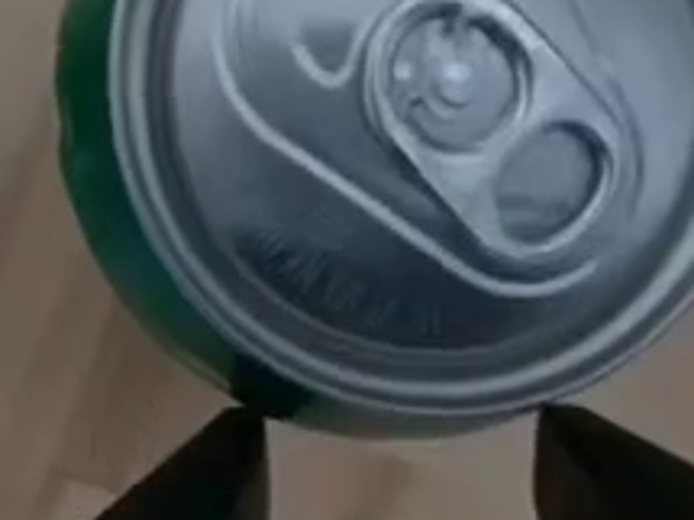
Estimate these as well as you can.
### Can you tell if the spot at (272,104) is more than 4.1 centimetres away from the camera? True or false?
true

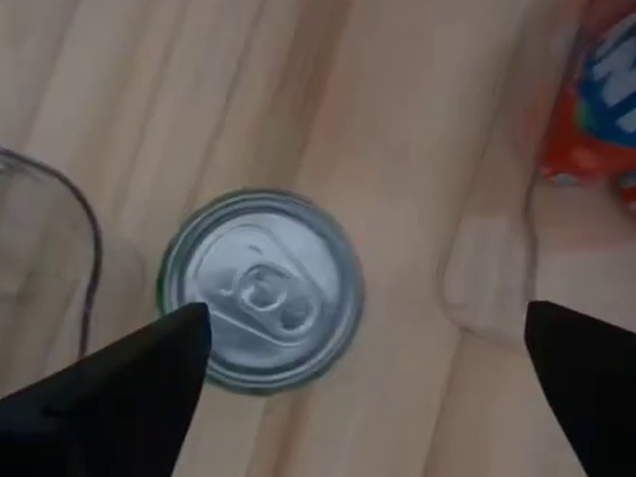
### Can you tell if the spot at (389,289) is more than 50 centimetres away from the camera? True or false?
false

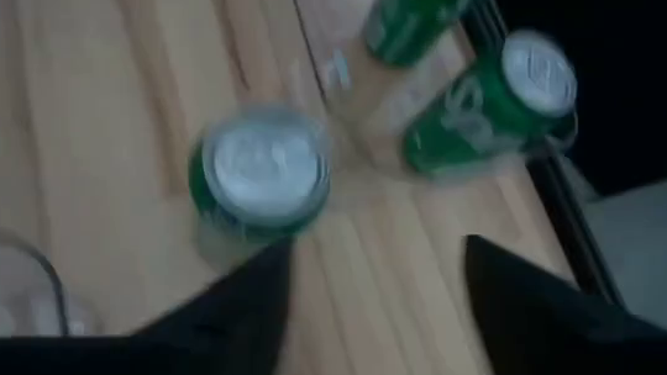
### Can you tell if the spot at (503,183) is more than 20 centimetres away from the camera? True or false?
true

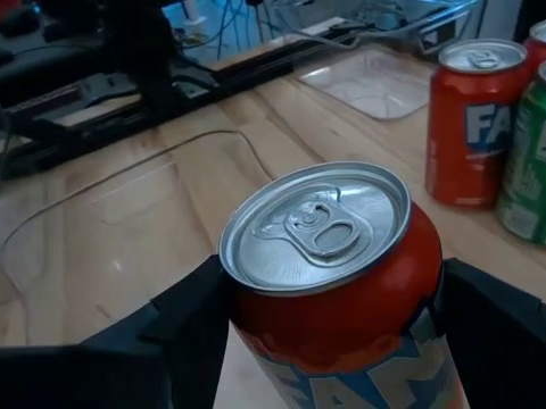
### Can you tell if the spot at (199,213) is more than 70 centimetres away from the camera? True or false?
false

